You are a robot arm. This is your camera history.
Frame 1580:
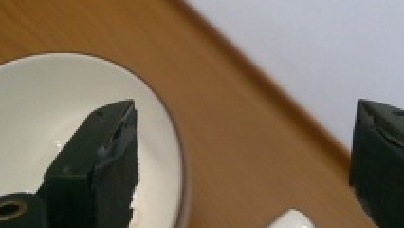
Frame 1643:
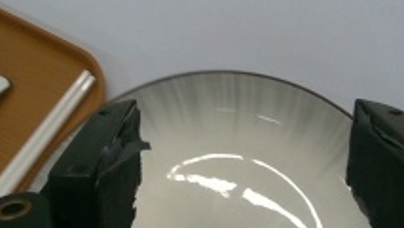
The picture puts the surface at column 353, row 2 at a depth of 24.5 cm.
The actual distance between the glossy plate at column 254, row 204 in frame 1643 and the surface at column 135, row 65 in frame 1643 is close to 11.0 cm.
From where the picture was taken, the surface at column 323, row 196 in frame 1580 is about 19.9 cm away.
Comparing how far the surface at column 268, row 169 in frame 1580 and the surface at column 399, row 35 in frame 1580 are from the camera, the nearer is the surface at column 268, row 169 in frame 1580.
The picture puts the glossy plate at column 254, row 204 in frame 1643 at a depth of 19.7 cm.
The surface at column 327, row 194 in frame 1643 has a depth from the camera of 19.0 cm.
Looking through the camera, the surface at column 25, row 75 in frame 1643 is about 25.3 cm away.
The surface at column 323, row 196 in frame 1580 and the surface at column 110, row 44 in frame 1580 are 15.4 cm apart.
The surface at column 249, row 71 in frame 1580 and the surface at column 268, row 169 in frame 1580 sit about 5.8 cm from each other.
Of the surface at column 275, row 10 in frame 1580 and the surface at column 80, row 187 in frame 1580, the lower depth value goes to the surface at column 80, row 187 in frame 1580.
